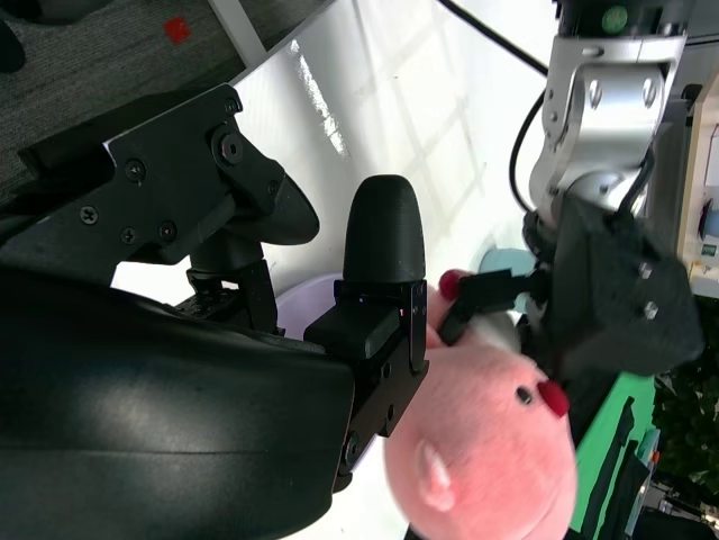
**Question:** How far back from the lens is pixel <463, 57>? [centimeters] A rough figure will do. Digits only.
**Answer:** 48

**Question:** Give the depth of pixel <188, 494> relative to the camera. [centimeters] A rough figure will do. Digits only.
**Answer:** 6

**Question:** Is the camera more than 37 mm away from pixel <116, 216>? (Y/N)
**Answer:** Y

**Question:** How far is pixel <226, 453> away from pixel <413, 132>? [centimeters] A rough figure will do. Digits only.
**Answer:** 41

